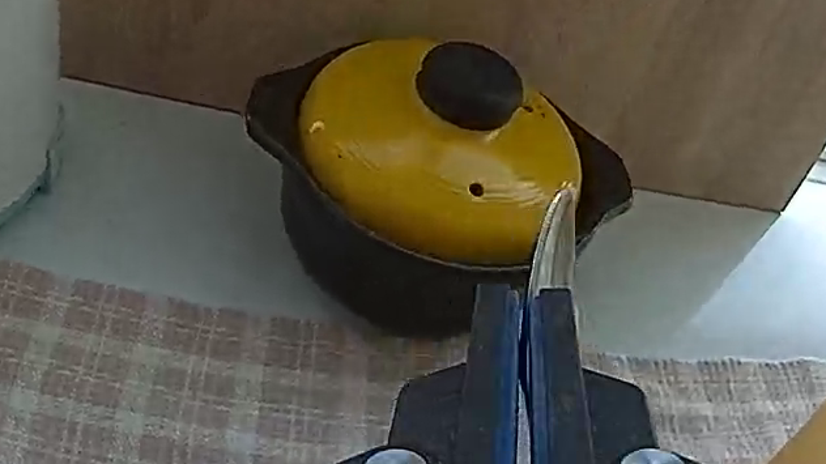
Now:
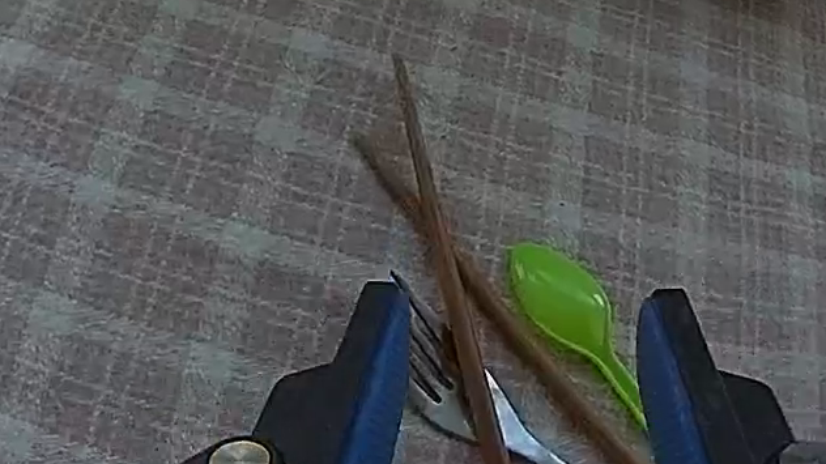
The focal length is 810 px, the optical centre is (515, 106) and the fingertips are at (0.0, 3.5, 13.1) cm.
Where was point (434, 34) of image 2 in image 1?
[108, 459]
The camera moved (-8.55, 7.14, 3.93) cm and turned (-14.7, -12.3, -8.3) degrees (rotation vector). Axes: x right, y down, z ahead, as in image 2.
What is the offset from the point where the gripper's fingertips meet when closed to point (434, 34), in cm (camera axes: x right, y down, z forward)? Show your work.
Same point in image 1: (108, 459)
Lens distortion: too large to triangulate
Estimated depth ≈ 29.5 cm
Right of the camera = (x - centre x) · depth / focal length = (434 - 515) · 29.5 / 810 = -3.0 cm
Down from the camera = (y - centre y) · depth / focal length = (34 - 106) · 29.5 / 810 = -2.6 cm
From the fingertips = (right, down, depth) - fingertips = (-3.0, -2.6, 29.5) - (0.0, 3.5, 13.1) = (-3.0, -6.1, 16.4) cm
If I closed now, would that point be between the fingertips? no
